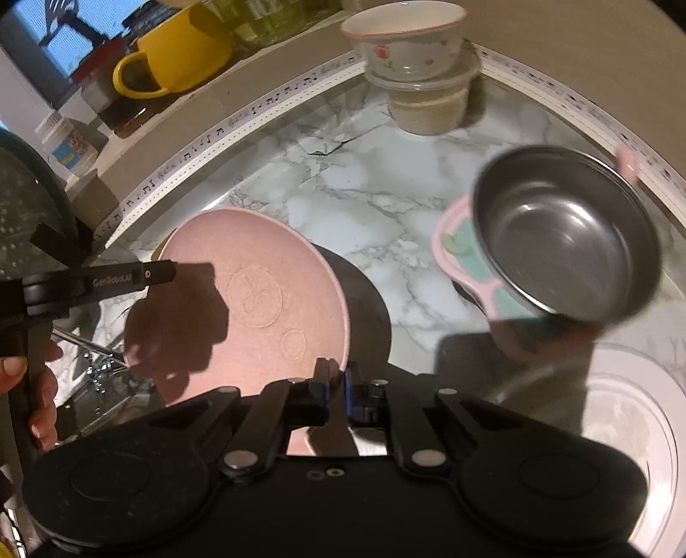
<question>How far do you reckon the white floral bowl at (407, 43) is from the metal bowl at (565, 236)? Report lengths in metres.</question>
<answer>0.180 m or so.</answer>
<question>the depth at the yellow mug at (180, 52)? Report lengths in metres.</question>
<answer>It's about 0.208 m away.</answer>
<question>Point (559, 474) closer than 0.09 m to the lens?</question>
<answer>yes</answer>
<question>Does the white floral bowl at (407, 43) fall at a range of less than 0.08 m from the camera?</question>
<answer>no</answer>
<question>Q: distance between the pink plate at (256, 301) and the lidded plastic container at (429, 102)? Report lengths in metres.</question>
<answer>About 0.232 m, straight-line.</answer>
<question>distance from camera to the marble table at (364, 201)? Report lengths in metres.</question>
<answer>Roughly 0.272 m from the viewpoint.</answer>
